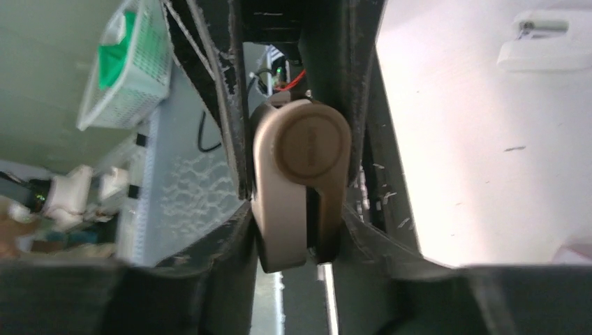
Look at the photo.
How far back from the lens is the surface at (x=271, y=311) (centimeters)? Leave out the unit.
33.7
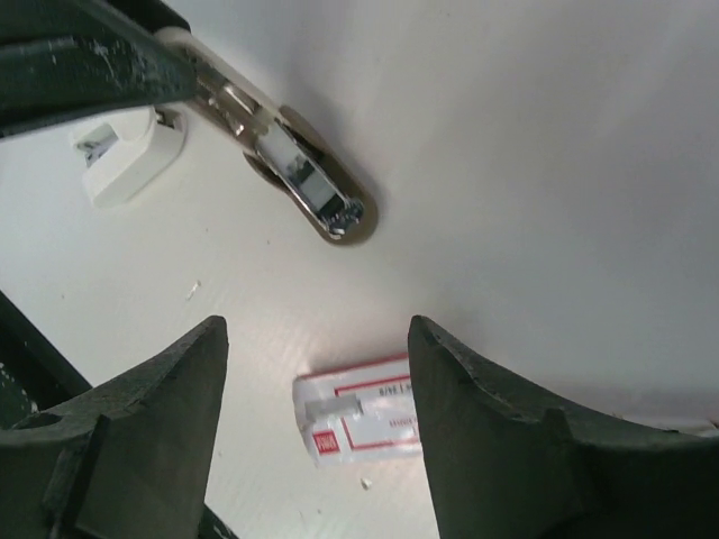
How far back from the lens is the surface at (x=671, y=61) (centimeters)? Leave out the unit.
17.0
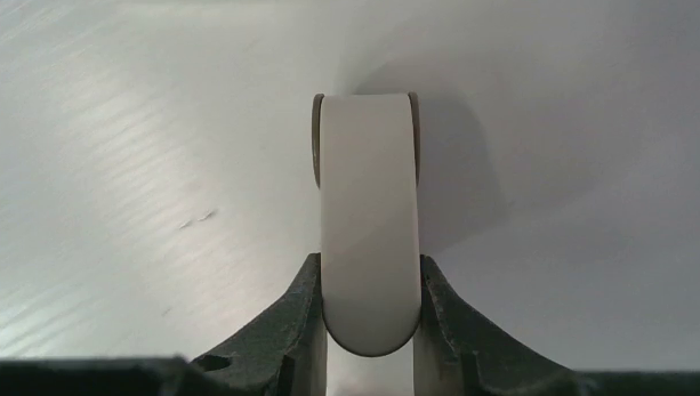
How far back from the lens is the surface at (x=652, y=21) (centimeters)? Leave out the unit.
13.8
